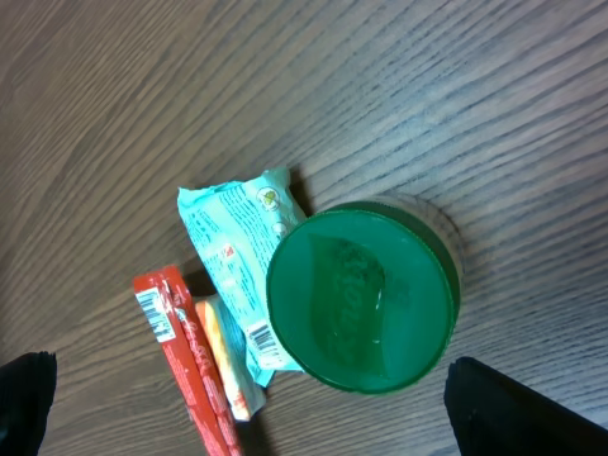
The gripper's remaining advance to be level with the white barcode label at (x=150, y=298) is 13.5 centimetres.
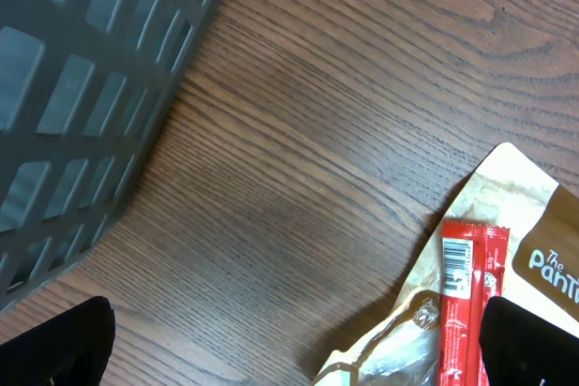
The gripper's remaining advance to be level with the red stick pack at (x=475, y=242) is 9.1 centimetres.
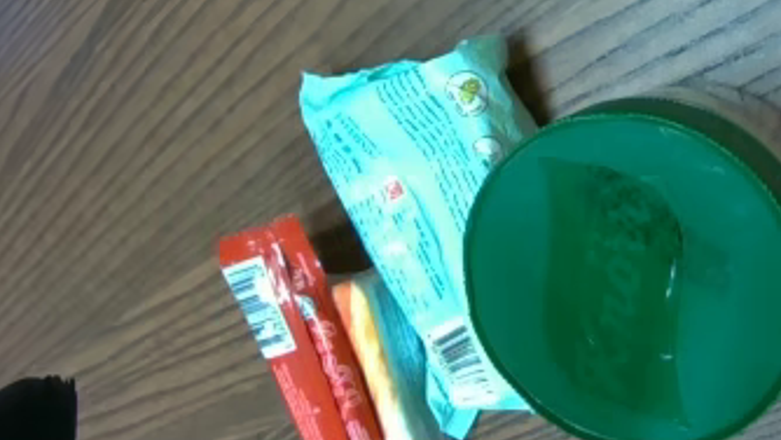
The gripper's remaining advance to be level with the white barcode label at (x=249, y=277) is 13.5 centimetres.
